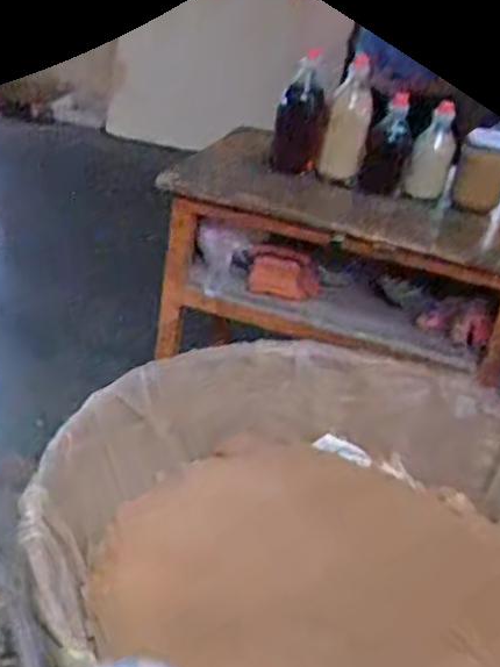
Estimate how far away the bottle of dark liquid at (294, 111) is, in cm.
122.3
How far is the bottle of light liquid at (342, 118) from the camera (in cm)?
121.0
